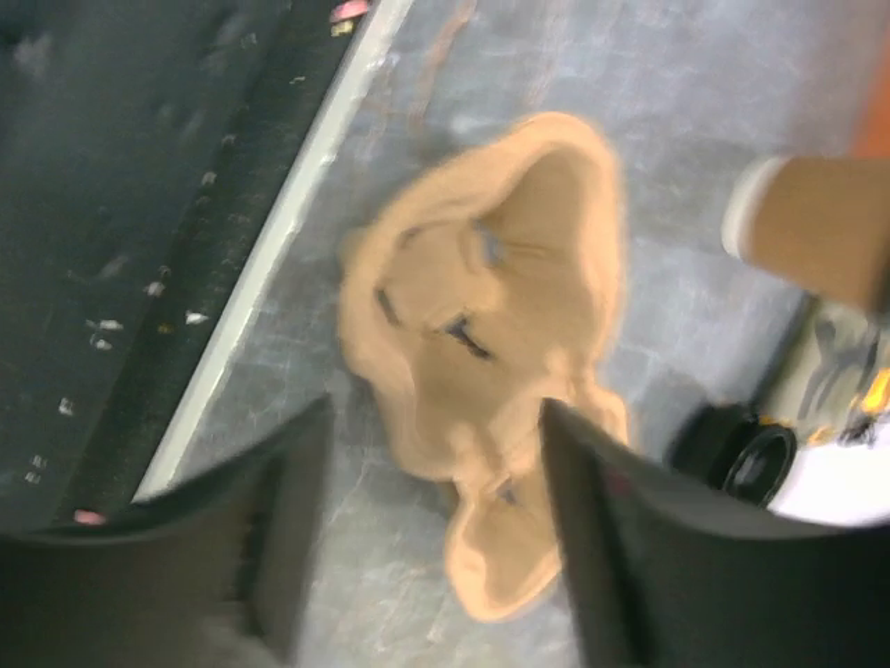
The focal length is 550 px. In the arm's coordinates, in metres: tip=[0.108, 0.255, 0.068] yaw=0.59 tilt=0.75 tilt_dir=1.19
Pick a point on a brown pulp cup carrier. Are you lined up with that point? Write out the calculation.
Brown pulp cup carrier: pixel (480, 295)
Going straight down, the gripper lands at: (411, 393)
Gap right in the image: about 0.060 m
Gap up in the image: about 0.002 m
Image right, in the arm's axes = (cos(yaw), sin(yaw)) = (cos(0.59), sin(0.59)) = (0.831, 0.556)
Image up, in the arm's axes = (-sin(yaw), cos(yaw)) = (-0.556, 0.831)
Move = gap right * image right + gap up * image up = 0.060 * (0.831, 0.556) + 0.002 * (-0.556, 0.831) = (0.049, 0.035) m
New position = tip + move = (0.108, 0.255) + (0.049, 0.035) = (0.157, 0.290) m
Distance to move = sqrt(0.049^2 + 0.035^2) = 0.060 m
Lined up (within 0.02 m)? 0.060 >= 0.02, so no
